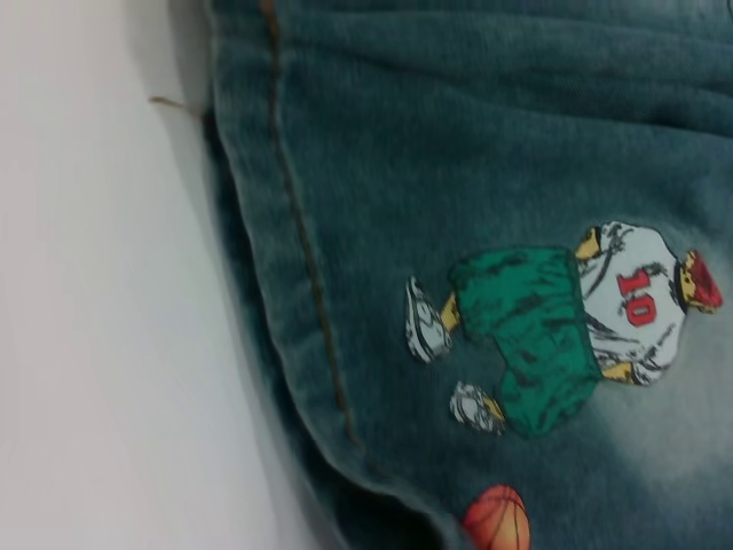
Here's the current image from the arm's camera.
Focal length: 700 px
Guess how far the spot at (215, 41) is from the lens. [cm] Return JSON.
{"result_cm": 17.1}

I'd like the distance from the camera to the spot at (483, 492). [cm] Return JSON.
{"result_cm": 20.5}

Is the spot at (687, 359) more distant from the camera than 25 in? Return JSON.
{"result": false}

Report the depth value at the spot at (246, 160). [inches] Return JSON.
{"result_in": 6.8}

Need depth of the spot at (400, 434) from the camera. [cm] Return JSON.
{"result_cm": 19.1}

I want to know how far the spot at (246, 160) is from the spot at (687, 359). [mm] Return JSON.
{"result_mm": 198}

